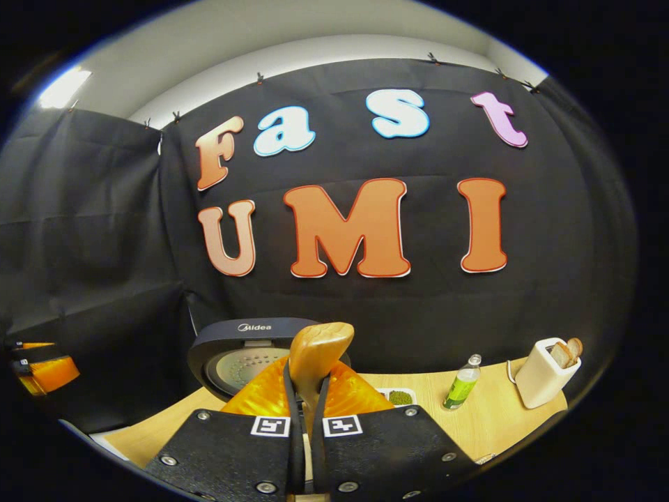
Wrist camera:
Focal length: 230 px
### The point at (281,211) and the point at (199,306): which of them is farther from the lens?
point at (199,306)

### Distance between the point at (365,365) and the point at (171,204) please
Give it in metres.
1.141

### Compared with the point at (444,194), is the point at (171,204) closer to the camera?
No

